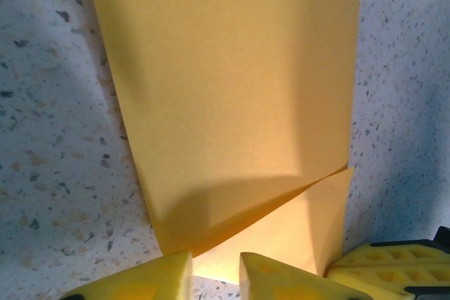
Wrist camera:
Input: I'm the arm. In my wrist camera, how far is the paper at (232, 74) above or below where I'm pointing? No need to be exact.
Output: up: 2 inches
